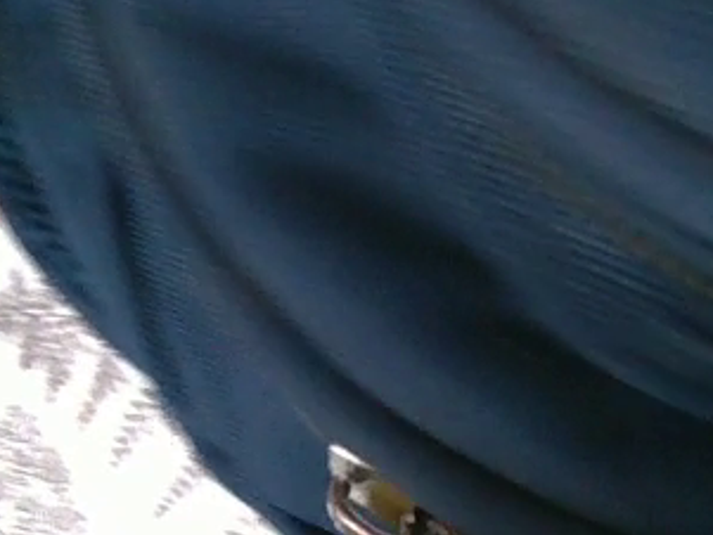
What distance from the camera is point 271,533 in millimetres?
222

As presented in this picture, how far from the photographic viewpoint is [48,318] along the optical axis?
9.96 inches

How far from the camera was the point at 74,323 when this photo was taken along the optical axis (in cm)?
24.9

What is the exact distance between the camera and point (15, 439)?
255mm

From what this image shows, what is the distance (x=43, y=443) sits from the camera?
0.251m

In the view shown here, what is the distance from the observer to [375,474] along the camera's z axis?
8.8 centimetres

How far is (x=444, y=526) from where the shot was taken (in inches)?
3.34

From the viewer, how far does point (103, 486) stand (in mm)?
242

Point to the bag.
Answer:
(619, 43)
